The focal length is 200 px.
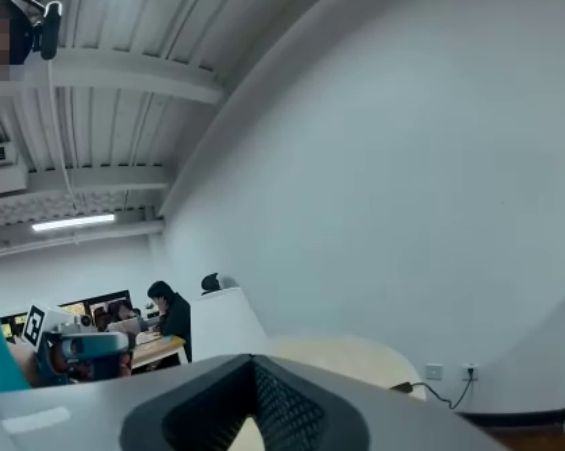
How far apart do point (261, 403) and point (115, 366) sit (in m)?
0.212

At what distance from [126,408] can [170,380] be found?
2.3 cm

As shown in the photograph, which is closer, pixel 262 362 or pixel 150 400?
pixel 150 400

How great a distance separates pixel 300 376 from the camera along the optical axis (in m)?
0.076

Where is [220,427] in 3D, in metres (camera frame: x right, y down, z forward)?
(-0.025, 0.089, 0.062)

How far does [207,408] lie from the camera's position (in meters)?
0.058

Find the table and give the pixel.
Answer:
(350, 351)

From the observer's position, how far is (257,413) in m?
0.082

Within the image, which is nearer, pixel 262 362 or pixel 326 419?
pixel 326 419

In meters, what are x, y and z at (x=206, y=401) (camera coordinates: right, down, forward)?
(-0.028, 0.068, 0.058)

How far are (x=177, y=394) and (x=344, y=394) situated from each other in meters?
0.061

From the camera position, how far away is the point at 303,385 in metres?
0.068

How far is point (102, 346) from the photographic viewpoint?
0.152m

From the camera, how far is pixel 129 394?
4.3 centimetres

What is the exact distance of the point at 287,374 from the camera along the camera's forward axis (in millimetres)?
77

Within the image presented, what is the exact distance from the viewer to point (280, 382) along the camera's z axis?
0.073 m

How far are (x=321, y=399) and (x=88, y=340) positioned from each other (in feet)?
0.854
